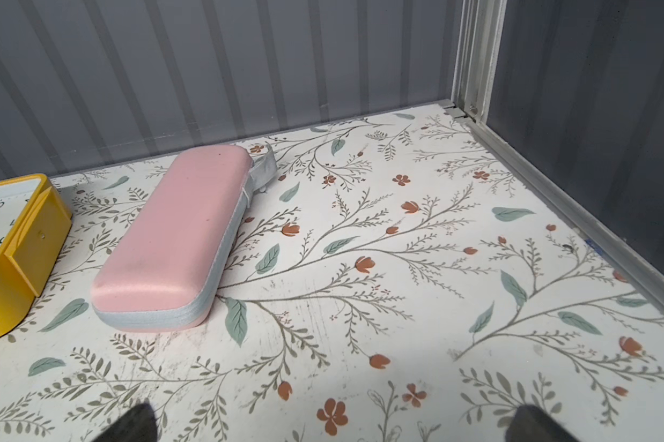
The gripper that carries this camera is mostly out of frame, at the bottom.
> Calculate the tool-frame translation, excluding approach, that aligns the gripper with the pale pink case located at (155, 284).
115 millimeters left, 46 millimeters down.
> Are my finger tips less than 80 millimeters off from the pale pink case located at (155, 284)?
No.
